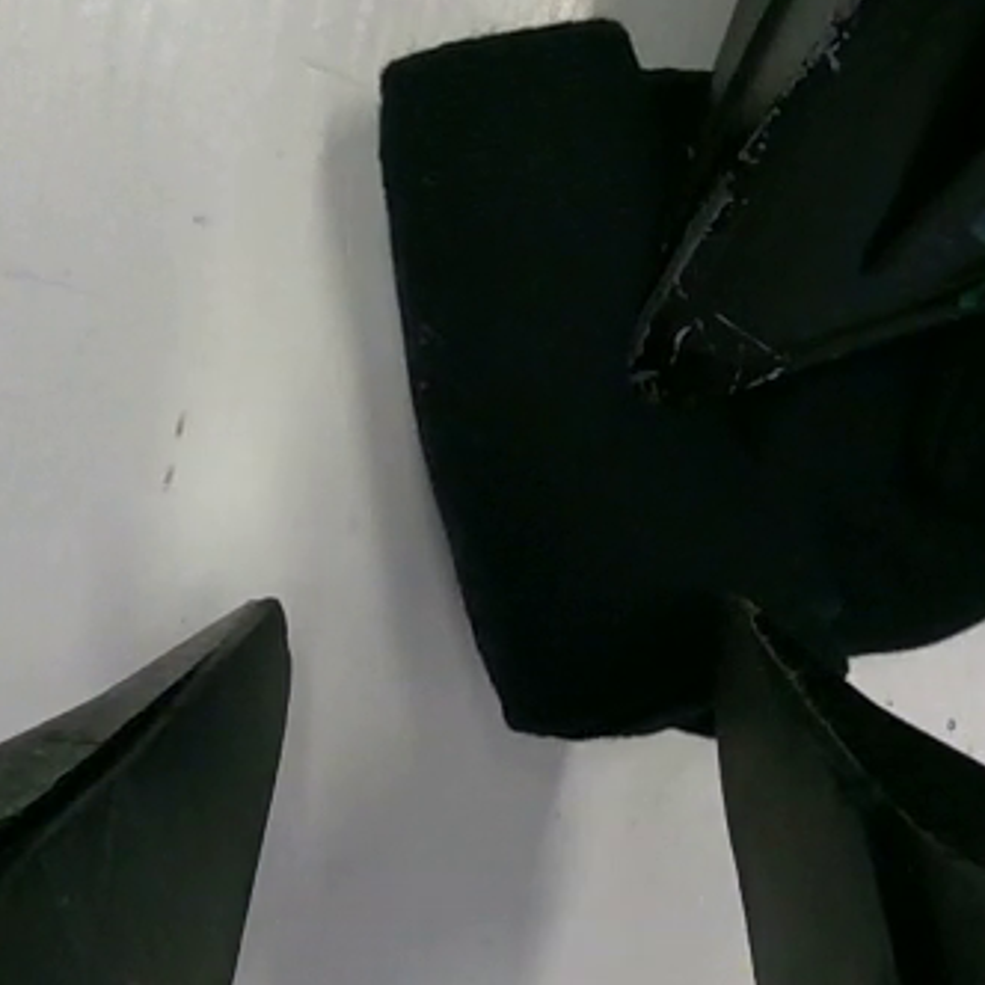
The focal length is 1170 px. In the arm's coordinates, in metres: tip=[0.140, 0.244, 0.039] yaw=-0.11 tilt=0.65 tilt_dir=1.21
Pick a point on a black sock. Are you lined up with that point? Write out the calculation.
Black sock: pixel (574, 434)
Where the gripper would land, going straight down: (483, 601)
Gap right in the picture: about 0.012 m
Gap up in the picture: about 0.024 m
Picture right, in the arm's axes = (cos(yaw), sin(yaw)) = (cos(-0.11), sin(-0.11)) = (0.994, -0.110)
Picture up, in the arm's axes = (-sin(yaw), cos(yaw)) = (0.110, 0.994)
Move = gap right * picture right + gap up * picture up = 0.012 * (0.994, -0.110) + 0.024 * (0.110, 0.994) = (0.015, 0.023) m
New position = tip + move = (0.140, 0.244) + (0.015, 0.023) = (0.155, 0.267) m
Length of the move = sqrt(0.015^2 + 0.023^2) = 0.027 m
Lined up (within 0.02 m)? 0.027 >= 0.02, so no
